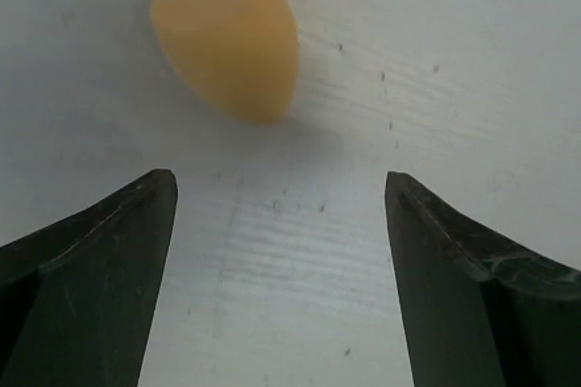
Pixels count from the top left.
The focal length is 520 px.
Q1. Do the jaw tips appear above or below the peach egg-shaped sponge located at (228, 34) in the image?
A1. In the image, the jaw tips are below the peach egg-shaped sponge located at (228, 34).

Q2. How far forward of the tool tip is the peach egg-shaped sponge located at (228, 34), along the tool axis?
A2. 0.027 m along the approach axis.

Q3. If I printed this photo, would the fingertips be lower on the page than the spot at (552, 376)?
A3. No.

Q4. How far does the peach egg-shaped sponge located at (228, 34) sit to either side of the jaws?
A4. From here, 0.014 m left.

